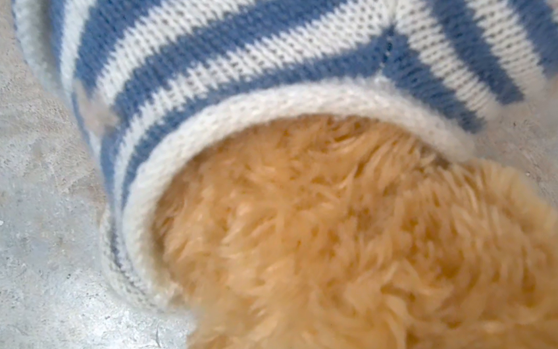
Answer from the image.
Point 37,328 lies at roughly 22.9 cm from the camera.
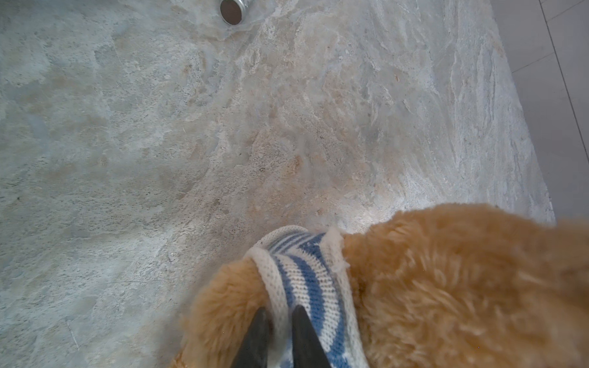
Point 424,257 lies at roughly 9.7 cm from the camera.
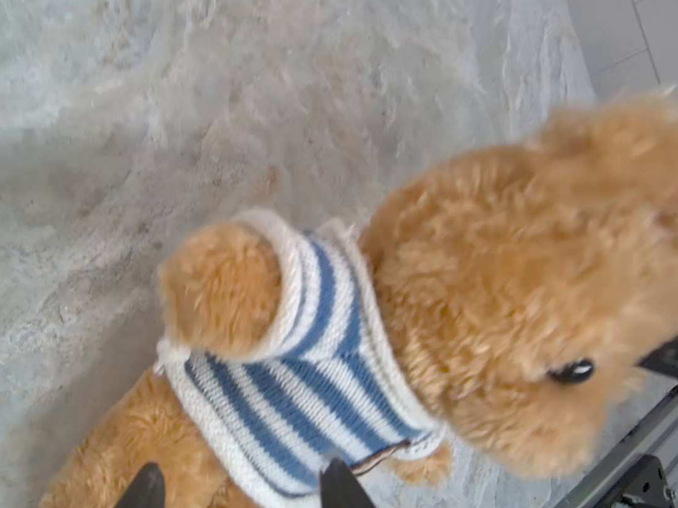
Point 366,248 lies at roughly 18.2 cm from the camera.
